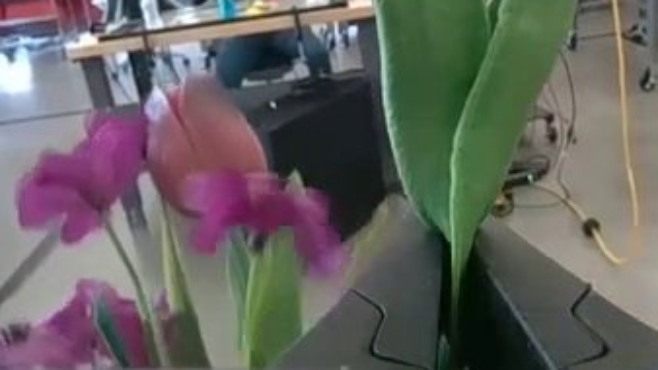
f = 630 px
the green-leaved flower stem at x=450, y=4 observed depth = 0.09 m
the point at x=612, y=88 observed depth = 3.48 m
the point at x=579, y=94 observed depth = 3.47 m
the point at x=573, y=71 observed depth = 3.81 m
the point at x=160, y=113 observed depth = 0.19 m
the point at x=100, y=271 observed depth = 2.52 m
